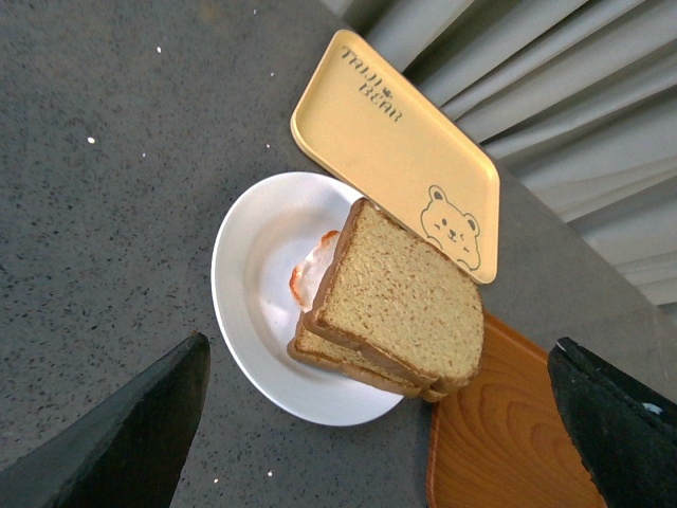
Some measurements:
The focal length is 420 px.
For this image, determine the depth of the table at x=107, y=160. Report lengths in millimeters. Answer: Roughly 289 millimeters.
For this image, determine the depth of the bread at x=402, y=303. Report lengths in millimeters. Answer: Roughly 312 millimeters.
I'm wondering how far the bread at x=402, y=303 is from the plate at x=254, y=285. Report lengths in millimeters. Answer: Roughly 110 millimeters.
Find the depth of the plate at x=254, y=285. Report lengths in millimeters. Answer: Roughly 313 millimeters.
